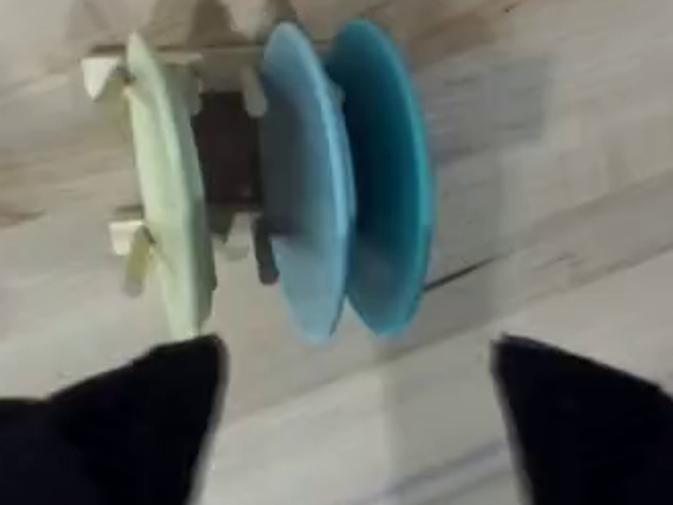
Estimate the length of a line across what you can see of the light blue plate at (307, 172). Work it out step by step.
Physical size ~ 10.8 cm
Edges: (292, 24), (323, 340)
Apparent size = sqrt((323 - 292)**2 + (340 - 24)**2) = 318 px
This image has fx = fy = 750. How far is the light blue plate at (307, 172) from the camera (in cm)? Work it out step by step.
Depth = focal length * physical size / apparent size = 750 * 10.8 / 318 = 25.5 cm
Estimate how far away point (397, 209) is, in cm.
24.4
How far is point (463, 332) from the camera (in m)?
0.393
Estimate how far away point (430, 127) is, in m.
0.342
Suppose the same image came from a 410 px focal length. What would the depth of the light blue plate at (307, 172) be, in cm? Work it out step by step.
Depth = focal length * physical size / apparent size = 410 * 10.8 / 318 = 13.9 cm
